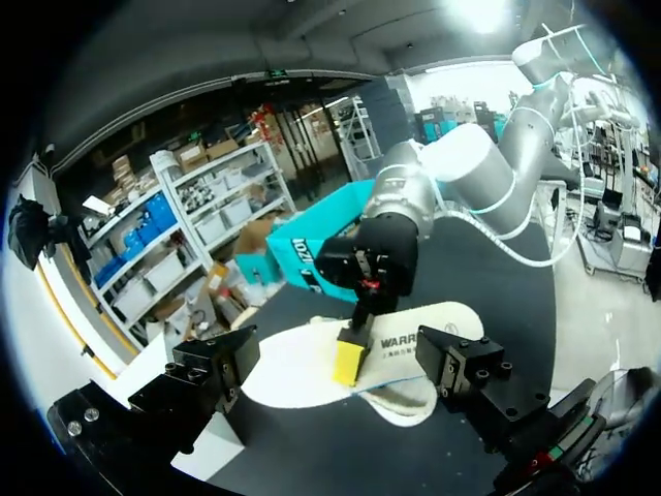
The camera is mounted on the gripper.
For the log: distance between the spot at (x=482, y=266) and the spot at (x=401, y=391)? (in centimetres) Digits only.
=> 33.2
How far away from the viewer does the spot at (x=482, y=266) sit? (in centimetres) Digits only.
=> 41.6
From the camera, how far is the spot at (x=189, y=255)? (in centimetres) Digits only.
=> 180.7
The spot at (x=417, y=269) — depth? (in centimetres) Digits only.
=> 49.8
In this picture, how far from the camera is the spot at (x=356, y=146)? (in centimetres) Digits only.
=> 386.5
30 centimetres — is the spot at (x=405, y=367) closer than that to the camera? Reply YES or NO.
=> YES
